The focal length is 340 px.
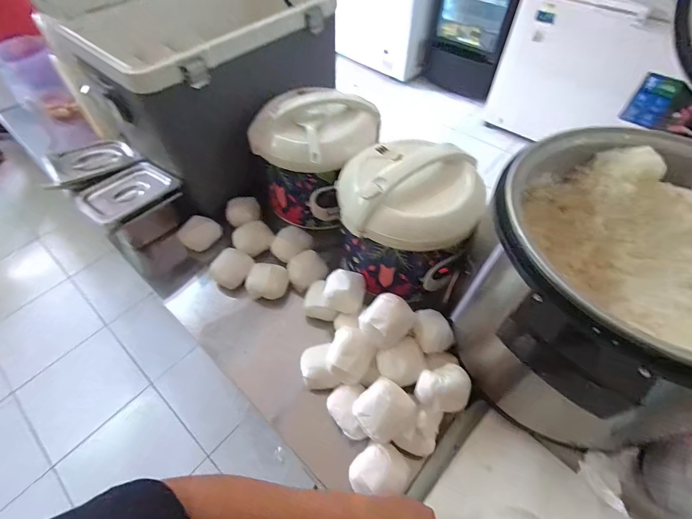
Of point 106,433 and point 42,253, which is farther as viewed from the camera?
point 42,253

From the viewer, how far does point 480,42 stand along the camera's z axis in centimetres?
228.2

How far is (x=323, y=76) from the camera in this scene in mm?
819

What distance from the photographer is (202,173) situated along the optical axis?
0.731 m

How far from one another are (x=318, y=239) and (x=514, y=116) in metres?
2.078

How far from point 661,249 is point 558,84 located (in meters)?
2.032

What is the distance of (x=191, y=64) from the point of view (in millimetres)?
581

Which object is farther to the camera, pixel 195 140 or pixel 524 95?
pixel 524 95

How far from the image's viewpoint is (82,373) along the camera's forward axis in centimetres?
150.7

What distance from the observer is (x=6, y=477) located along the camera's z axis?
1.467 metres

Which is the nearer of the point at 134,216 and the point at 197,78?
the point at 197,78

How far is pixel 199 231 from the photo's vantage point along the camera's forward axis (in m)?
0.801

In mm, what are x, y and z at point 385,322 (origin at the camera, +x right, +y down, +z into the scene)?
(60, 96, 523)

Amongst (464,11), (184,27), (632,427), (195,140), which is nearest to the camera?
(632,427)

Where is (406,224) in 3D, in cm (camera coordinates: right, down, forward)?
(9.1, -5.3, 51.4)

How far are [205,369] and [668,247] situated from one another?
4.886ft

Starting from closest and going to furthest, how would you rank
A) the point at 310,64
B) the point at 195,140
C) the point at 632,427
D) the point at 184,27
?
the point at 632,427, the point at 195,140, the point at 310,64, the point at 184,27

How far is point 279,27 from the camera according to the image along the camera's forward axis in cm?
68.2

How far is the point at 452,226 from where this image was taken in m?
0.521

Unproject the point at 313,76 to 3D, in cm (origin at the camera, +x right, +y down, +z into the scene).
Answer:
(-7.4, -42.1, 79.0)

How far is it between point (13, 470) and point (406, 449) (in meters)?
1.923

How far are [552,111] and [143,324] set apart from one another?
8.302 feet

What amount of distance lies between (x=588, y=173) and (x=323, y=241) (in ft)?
1.632
